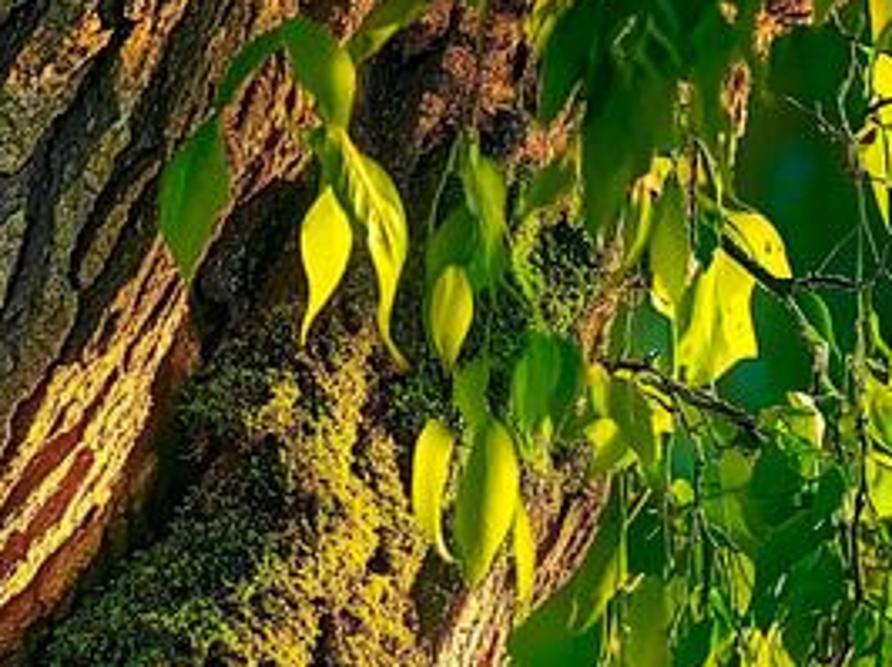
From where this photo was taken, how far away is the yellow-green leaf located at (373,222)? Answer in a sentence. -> The yellow-green leaf located at (373,222) sits 5.5 ft from the camera.
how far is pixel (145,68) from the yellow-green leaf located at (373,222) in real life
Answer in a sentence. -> Taking depth into account, the yellow-green leaf located at (373,222) and pixel (145,68) are 0.9 ft apart.
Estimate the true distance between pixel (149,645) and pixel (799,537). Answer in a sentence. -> The 3D distance between pixel (149,645) and pixel (799,537) comes to 0.9 ft.
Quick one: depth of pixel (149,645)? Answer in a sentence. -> Looking through the camera, pixel (149,645) is about 6.3 ft away.
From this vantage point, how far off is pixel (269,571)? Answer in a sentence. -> Seen from the camera, pixel (269,571) lies at a depth of 6.4 ft.
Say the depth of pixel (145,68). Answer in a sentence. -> The camera sees pixel (145,68) at a depth of 6.3 ft.
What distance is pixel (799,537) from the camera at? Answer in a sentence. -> Along the camera's viewing axis, pixel (799,537) is 6.0 ft out.
